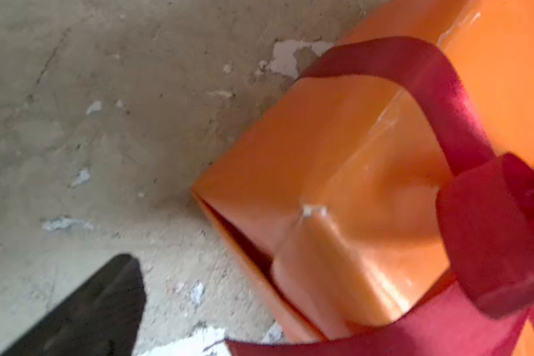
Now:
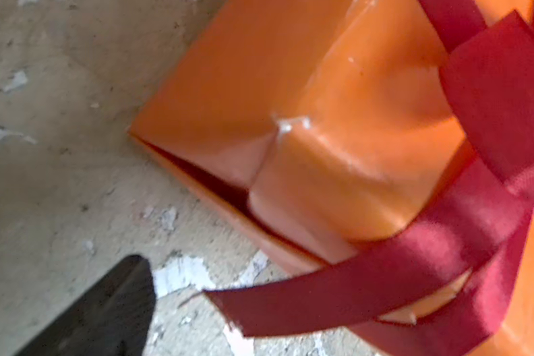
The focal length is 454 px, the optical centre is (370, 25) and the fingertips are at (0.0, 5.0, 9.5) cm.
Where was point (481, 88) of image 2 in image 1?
[467, 218]
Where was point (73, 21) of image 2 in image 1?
[127, 124]
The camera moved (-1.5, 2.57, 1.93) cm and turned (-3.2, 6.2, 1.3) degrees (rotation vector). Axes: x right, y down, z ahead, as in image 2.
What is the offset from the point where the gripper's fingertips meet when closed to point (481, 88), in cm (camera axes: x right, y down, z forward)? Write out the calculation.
Same point in image 1: (467, 218)
Lens distortion: small, but non-square pixels can throw off triangulation
Estimated depth ≈ 10.0 cm
Right of the camera = (x − centre x) × depth ÷ focal length = (481 − 370) × 10.0 ÷ 454 = 2.4 cm
Down from the camera = (y − centre y) × depth ÷ focal length = (88 − 25) × 10.0 ÷ 454 = 1.4 cm
Offset = (right, down, depth) − fingertips = (2.4, 1.4, 10.0) − (0.0, 5.0, 9.5) = (2.4, -3.6, 0.5) cm
Would closing now pinch that exact spot? no
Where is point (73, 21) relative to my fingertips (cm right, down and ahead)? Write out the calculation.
Same point in image 1: (127, 124)
Lens distortion: small, but non-square pixels can throw off triangulation
Estimated depth ≈ 12.3 cm
Right of the camera = (x − centre x) × depth ÷ focal length = (73 − 370) × 12.3 ÷ 454 = -8.0 cm
Down from the camera = (y − centre y) × depth ÷ focal length = (21 − 25) × 12.3 ÷ 454 = -0.1 cm
Offset = (right, down, depth) − fingertips = (-8.0, -0.1, 12.3) − (0.0, 5.0, 9.5) = (-8.0, -5.1, 2.8) cm
Would closing now pinch that exact spot? no
